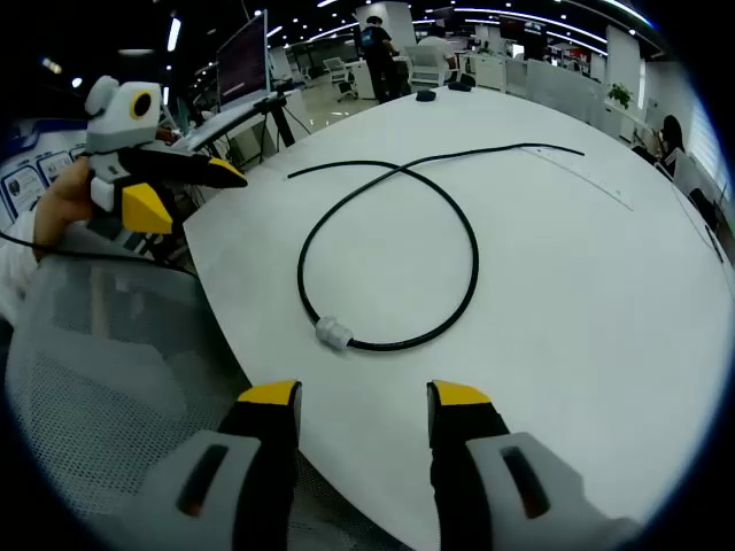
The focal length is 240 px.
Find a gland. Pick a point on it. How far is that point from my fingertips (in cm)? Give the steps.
Where the fingertips would meet: at (374, 388), depth ≈ 12.5 cm
Gland: at (334, 333), depth ≈ 19.6 cm
Forward = object depth - fingertip depth = 19.6 - 12.5 = 7.1 cm
Right of the fingertips ≈ -3.1 cm
Down from the fingertips ≈ -1.6 cm
Straight-line distance = √(forward² + right² + down²) = √(7.1² + (-3.1)² + (-1.6)²) = 7.9 cm
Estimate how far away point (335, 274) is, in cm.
25.3
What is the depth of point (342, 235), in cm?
28.7
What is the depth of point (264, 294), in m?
0.257
